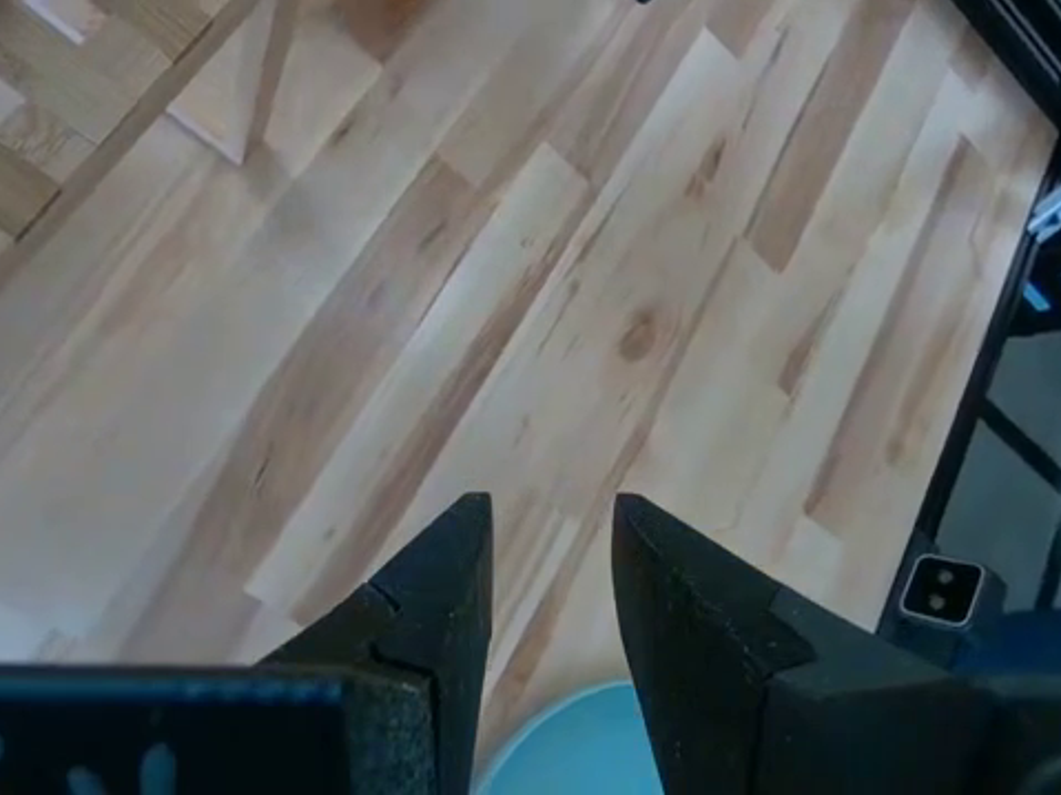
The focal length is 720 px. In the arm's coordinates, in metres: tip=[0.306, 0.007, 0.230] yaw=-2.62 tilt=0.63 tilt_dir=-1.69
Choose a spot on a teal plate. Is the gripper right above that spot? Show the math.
Teal plate: pixel (577, 751)
Spot straight below the gripper: (312, 513)
Error right in the picture ≈ 0.139 m
Error up in the picture ≈ -0.125 m
Picture right, in the arm's axes = (cos(yaw), sin(yaw)) = (cos(-2.62), sin(-2.62)) = (-0.867, -0.498)
Picture up, in the arm's axes = (-sin(yaw), cos(yaw)) = (0.498, -0.867)
Move = error right × picture right + error up × picture up = 0.139 × (-0.867, -0.498) + (-0.125) × (0.498, -0.867) = (-0.183, 0.039) m
New position = tip + move = (0.306, 0.007) + (-0.183, 0.039) = (0.123, 0.046) m
Distance to move = √((-0.183)² + 0.039²) = 0.187 m
Lined up (within 0.02 m)? 0.187 ≥ 0.02, so no
